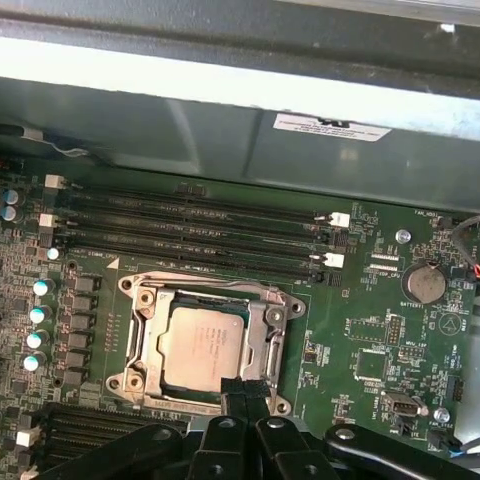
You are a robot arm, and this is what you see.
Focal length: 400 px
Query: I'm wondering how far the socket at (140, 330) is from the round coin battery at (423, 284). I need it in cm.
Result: My estimate is 15.7 cm.
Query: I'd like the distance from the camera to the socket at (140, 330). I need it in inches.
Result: About 8.6 in from the camera.
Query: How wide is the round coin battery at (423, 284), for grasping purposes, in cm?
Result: 2.4 cm, roughly.
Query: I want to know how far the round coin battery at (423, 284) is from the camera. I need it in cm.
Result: Looks like 21.4 cm.
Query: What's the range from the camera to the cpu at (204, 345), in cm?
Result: Approximately 21.5 cm.
